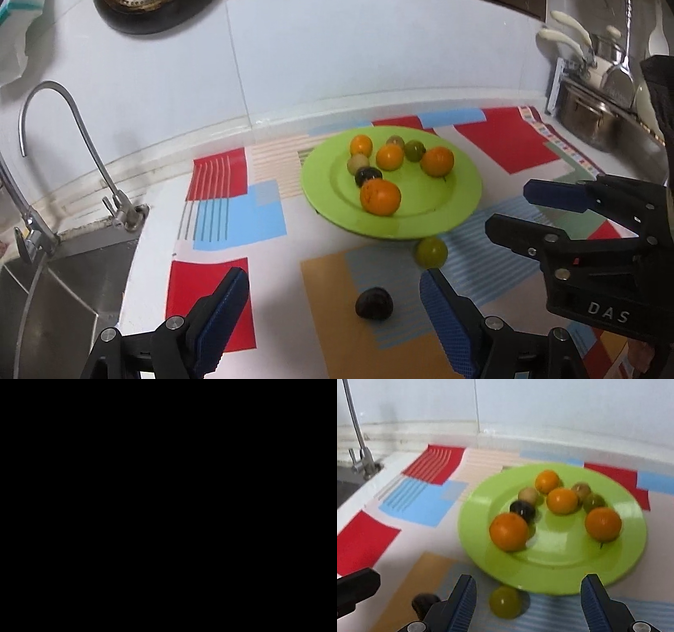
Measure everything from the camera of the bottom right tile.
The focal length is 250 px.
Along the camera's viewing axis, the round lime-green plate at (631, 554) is 0.236 m out.
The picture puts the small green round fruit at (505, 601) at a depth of 0.195 m.
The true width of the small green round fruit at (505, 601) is 0.029 m.
